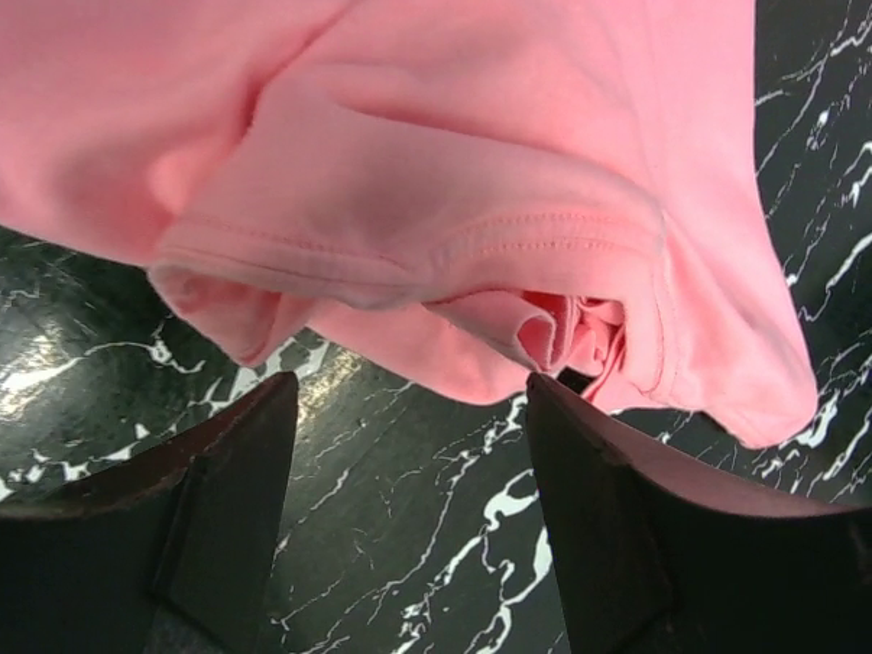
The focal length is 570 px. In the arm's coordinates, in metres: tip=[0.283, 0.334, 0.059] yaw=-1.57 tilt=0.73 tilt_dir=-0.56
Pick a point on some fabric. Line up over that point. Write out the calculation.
Fabric: pixel (469, 168)
Spot straight below the gripper: (361, 346)
Gap right in the image ~ 0.011 m
Gap up in the image ~ 0.055 m
Image right, in the arm's axes = (cos(yaw), sin(yaw)) = (cos(-1.57), sin(-1.57)) = (0.001, -1.000)
Image up, in the arm's axes = (-sin(yaw), cos(yaw)) = (1.000, 0.001)
Move = gap right * image right + gap up * image up = 0.011 * (0.001, -1.000) + 0.055 * (1.000, 0.001) = (0.055, -0.011) m
Target = tip + move = (0.283, 0.334) + (0.055, -0.011) = (0.338, 0.323) m
Length of the move = sqrt(0.055**2 + (-0.011)**2) = 0.056 m
Lined up before the move (within 0.02 m)? 0.056 >= 0.02, so no
